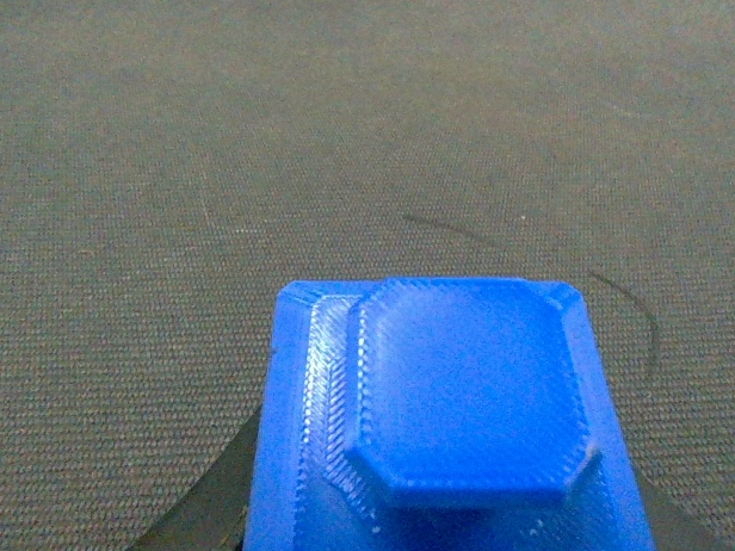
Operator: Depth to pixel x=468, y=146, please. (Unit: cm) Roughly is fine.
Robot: That's 22cm.
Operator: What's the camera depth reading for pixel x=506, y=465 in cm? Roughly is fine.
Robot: 5cm.
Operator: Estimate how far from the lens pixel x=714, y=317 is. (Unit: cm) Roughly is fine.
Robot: 16cm or so.
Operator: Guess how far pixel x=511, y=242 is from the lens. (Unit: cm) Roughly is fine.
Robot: It's about 18cm away.
